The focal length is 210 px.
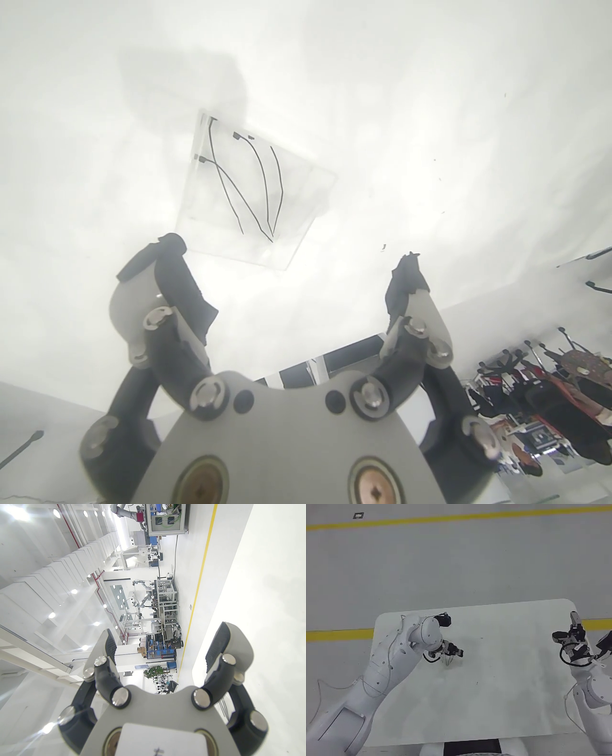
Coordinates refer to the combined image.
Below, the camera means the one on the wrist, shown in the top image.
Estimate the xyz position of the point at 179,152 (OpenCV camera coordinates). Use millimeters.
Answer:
(-85, -72, 158)

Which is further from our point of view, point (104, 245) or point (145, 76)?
point (104, 245)

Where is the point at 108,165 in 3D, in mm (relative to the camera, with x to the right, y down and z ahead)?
(-134, -61, 153)

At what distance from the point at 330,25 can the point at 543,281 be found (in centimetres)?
298.8

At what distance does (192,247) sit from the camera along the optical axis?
204mm

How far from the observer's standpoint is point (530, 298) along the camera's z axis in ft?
7.046

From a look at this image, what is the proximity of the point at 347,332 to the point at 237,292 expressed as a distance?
211 millimetres

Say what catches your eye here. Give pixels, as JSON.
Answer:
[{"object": "shallow clear square tray", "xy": [306, 191]}]

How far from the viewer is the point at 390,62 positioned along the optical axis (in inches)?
6.10

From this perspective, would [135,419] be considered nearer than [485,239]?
Yes

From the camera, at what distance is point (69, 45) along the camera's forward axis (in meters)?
0.118

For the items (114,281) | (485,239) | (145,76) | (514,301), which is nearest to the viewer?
(145,76)

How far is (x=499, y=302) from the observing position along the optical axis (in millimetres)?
2066

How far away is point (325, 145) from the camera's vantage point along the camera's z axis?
0.178 metres

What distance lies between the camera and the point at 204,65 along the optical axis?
0.134 meters

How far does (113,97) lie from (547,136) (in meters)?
0.390

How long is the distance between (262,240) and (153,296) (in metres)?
0.136

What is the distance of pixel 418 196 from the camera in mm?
230
